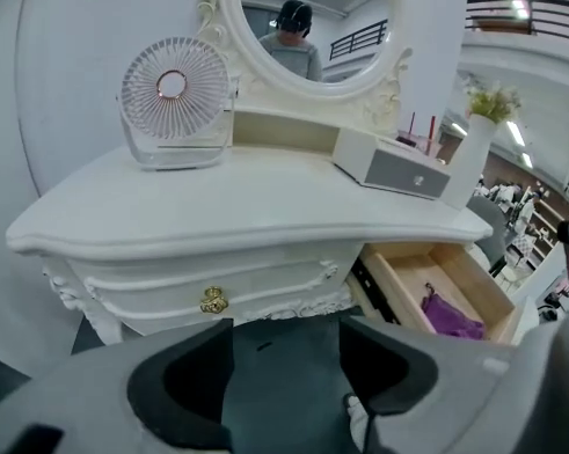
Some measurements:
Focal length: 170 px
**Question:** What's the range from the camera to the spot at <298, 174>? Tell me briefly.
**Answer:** The camera is 286mm from the spot at <298, 174>.

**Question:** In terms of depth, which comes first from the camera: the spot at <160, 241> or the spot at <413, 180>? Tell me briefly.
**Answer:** Pretty sure it's the spot at <160, 241>.

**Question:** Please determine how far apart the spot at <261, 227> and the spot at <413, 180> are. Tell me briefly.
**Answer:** Roughly 320mm.

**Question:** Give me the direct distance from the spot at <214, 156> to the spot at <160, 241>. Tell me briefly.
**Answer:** I get 177mm.

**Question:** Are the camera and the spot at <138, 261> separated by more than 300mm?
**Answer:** No.

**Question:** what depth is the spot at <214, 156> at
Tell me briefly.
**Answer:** Around 253mm.

